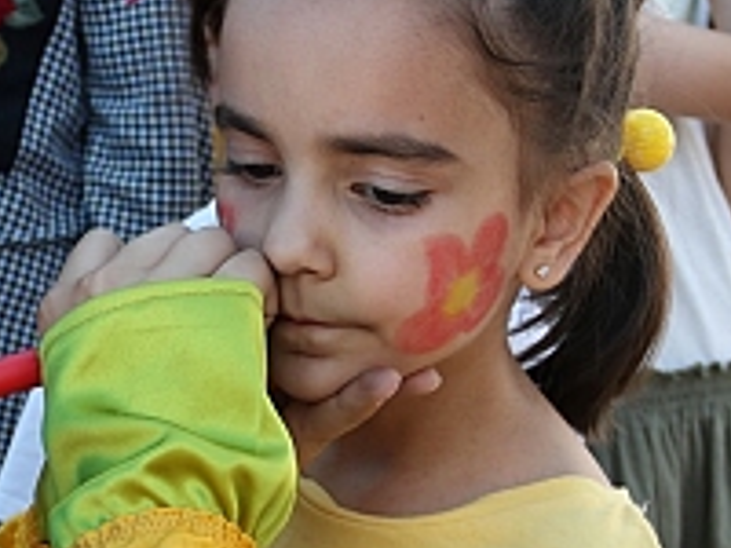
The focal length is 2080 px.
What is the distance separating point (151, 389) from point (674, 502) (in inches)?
67.2

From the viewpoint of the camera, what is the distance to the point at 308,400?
5.39 feet

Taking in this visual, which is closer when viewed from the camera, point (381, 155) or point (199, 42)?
point (381, 155)

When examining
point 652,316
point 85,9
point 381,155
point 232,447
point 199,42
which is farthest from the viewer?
point 85,9

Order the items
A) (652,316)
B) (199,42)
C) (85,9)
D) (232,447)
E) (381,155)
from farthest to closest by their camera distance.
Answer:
(85,9), (199,42), (652,316), (381,155), (232,447)

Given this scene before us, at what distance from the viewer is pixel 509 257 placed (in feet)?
5.69

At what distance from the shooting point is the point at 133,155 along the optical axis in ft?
9.38

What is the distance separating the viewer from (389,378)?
1.63 metres

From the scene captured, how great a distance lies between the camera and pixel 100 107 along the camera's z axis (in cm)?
290

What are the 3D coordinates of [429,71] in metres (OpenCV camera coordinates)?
(0.05, -0.16, 1.64)

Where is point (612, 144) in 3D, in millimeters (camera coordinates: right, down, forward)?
(207, -109, 1819)

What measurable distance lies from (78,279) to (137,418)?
0.18m

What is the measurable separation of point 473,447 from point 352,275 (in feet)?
0.86

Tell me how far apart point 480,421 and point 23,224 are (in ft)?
4.01

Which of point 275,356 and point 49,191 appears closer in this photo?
point 275,356

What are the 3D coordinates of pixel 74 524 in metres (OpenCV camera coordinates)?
(-0.18, 0.16, 1.29)

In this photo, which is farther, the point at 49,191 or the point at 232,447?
the point at 49,191

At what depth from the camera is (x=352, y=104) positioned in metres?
1.62

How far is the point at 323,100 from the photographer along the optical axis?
5.32 ft

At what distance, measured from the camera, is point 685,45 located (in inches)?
109

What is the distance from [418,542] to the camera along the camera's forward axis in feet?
5.67

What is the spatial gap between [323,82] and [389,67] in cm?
5

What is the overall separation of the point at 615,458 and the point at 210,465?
5.25ft
